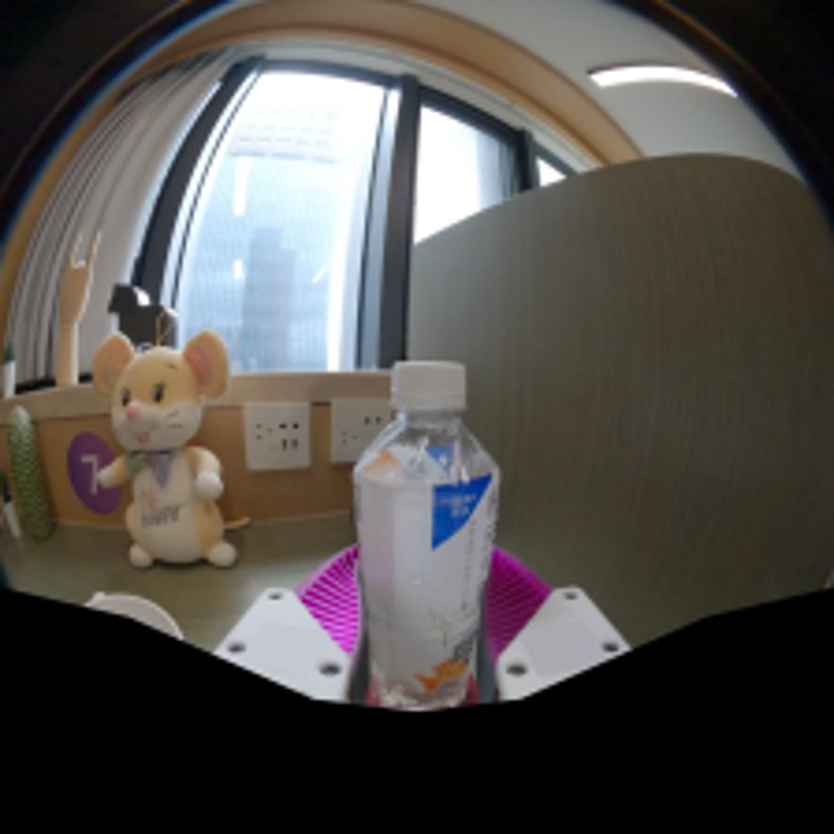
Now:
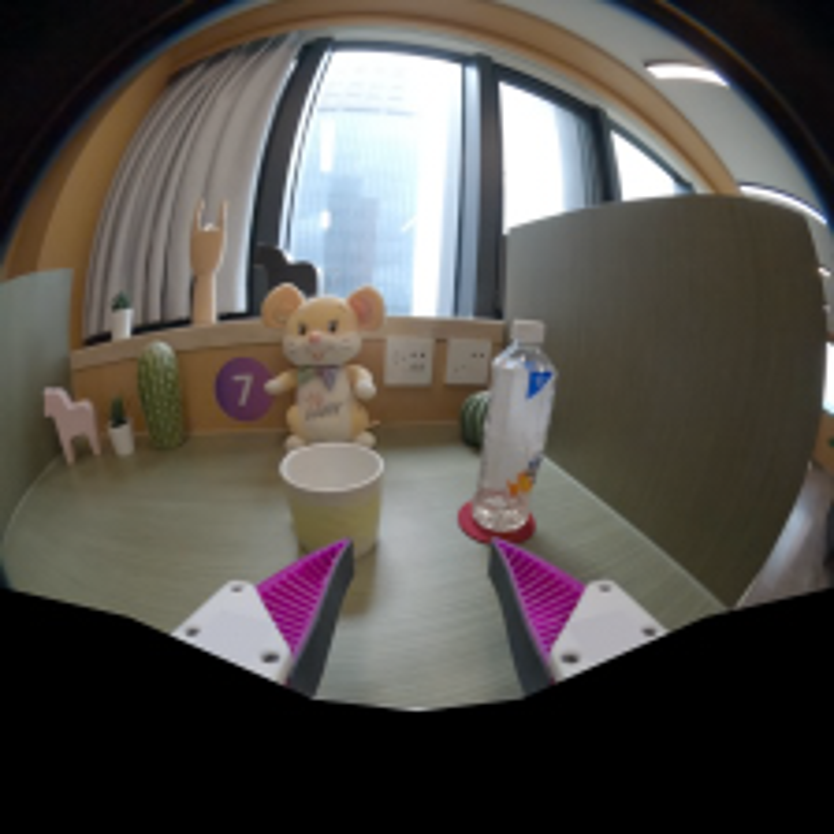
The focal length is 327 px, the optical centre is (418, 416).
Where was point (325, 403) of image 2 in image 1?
[160, 505]
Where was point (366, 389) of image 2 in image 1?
[210, 484]
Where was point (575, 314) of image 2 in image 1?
[510, 351]
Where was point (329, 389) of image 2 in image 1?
[162, 485]
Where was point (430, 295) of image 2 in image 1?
[334, 348]
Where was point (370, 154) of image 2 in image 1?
[272, 186]
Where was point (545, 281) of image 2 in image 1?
[461, 308]
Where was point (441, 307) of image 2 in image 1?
[343, 360]
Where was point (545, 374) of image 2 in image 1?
[470, 485]
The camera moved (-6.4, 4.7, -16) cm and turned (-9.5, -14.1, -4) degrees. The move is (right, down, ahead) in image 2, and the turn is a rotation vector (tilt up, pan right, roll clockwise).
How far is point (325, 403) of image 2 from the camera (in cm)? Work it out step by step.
Match in image 1: (160, 505)
Lens distortion: too large to triangulate
Depth by eye ≈ 47.4 cm
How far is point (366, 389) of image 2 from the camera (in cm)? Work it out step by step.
Match in image 1: (210, 484)
Lens distortion: too large to triangulate
Depth by eye ≈ 48.7 cm
